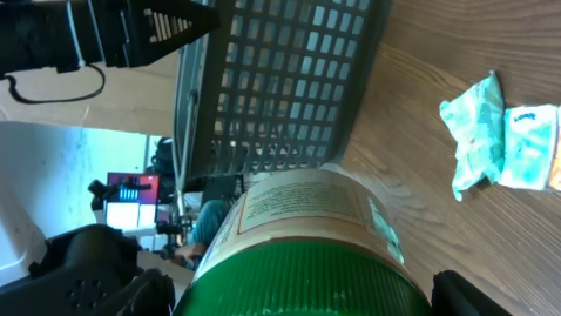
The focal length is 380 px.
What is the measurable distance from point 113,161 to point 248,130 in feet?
9.679

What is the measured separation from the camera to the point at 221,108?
0.553m

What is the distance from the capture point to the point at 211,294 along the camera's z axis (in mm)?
75

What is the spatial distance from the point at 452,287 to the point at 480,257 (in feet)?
1.192

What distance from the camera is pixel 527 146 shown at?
31.7 cm

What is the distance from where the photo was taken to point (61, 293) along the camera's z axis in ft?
1.245

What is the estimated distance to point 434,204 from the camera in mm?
460

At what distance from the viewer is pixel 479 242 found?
392 millimetres

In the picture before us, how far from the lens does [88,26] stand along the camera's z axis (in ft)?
1.068

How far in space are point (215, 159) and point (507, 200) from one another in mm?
398

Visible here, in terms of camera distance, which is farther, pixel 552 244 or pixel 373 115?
pixel 373 115

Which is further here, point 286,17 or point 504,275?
point 286,17

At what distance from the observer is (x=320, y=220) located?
0.091 meters

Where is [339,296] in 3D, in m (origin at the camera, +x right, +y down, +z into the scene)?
(0.011, 0.024, 0.067)

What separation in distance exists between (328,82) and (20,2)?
1.304ft

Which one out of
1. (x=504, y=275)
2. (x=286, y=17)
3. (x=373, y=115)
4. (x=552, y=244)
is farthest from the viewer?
(x=373, y=115)

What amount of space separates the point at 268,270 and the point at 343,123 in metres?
0.593

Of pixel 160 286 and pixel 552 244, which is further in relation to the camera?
pixel 552 244

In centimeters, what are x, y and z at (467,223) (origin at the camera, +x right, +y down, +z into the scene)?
(20.9, 7.3, 40.9)

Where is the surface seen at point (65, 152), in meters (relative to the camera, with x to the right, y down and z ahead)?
(-1.669, -0.047, 3.094)

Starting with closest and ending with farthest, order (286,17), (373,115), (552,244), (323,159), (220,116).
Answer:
(552,244), (286,17), (220,116), (373,115), (323,159)

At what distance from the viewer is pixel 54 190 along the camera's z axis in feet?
10.387

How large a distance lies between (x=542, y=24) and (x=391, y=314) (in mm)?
391
